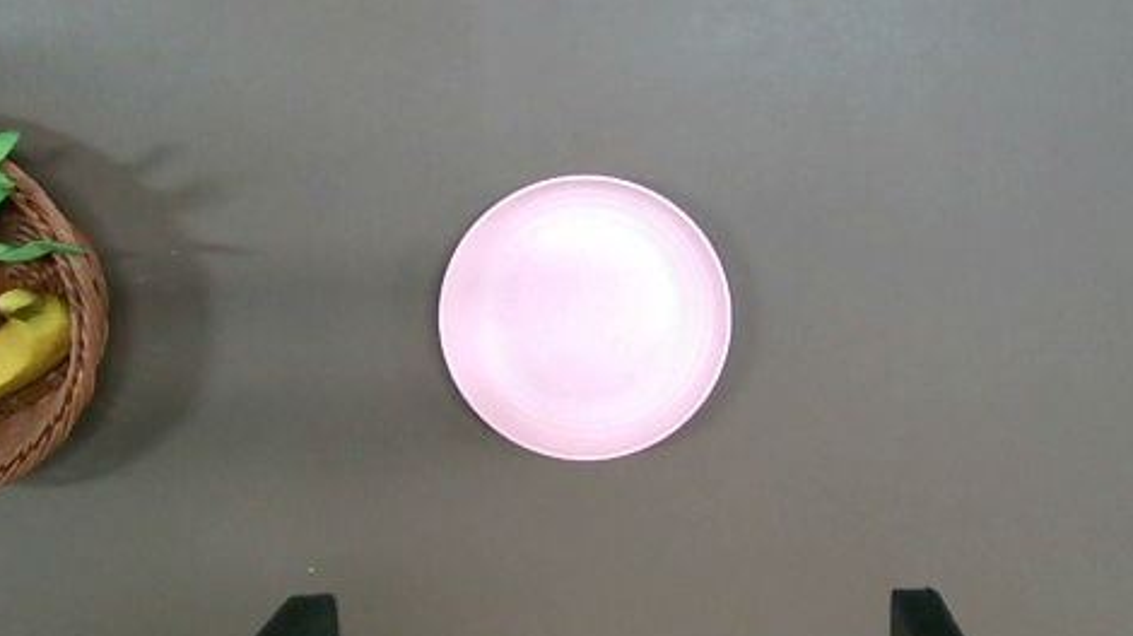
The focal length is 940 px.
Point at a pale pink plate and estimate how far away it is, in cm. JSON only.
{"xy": [584, 314], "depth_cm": 64.8}
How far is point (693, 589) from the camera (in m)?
0.690
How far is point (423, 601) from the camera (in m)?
0.680
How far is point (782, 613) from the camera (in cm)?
69.7
